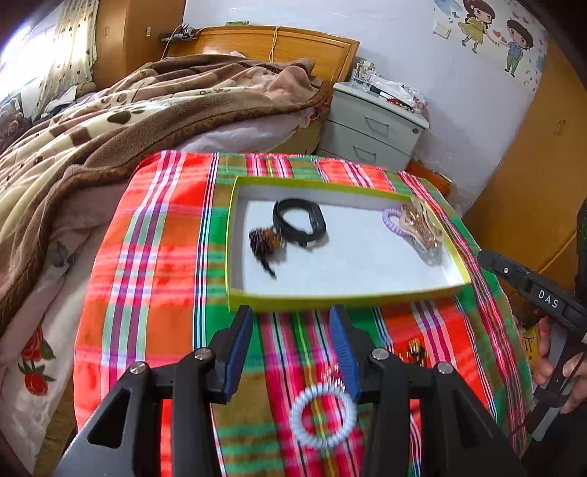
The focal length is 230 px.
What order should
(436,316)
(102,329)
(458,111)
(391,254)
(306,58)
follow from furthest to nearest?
(458,111) > (306,58) > (391,254) > (436,316) > (102,329)

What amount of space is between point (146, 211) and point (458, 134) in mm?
1467

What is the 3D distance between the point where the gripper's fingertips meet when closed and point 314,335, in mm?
63

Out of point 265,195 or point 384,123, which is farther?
point 384,123

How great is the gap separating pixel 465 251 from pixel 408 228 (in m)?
0.146

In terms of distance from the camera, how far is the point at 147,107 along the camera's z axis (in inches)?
19.41

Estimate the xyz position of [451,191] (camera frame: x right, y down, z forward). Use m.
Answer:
(0.925, -0.350, 1.021)

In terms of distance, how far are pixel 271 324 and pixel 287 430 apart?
0.088 m

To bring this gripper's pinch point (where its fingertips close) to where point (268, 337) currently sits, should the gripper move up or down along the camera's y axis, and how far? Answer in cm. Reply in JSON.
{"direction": "down", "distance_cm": 3.3}

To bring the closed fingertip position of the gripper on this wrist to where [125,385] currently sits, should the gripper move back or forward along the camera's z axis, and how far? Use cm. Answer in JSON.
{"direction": "back", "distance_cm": 7.9}

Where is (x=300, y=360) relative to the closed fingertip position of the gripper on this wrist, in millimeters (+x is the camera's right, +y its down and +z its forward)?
(8, 49, 31)

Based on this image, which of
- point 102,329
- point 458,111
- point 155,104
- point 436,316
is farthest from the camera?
point 458,111

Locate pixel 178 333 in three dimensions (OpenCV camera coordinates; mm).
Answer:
(-87, 64, 154)

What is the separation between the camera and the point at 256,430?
12.2 cm

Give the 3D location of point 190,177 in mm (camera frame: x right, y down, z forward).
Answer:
(-129, -97, 262)

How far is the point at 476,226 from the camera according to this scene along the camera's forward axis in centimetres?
103.5

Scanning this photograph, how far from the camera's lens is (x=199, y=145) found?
0.400 meters

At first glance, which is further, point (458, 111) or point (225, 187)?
point (458, 111)

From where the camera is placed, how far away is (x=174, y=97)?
61.6 cm

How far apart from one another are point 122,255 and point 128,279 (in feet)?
0.100

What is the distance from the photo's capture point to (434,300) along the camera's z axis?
0.227 m

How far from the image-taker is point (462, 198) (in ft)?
3.637

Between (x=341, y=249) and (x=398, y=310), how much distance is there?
90mm

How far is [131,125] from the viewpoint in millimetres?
314

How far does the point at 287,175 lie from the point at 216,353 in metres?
0.275

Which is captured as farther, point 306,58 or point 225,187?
point 306,58

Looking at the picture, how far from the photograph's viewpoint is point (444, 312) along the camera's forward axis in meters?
0.217
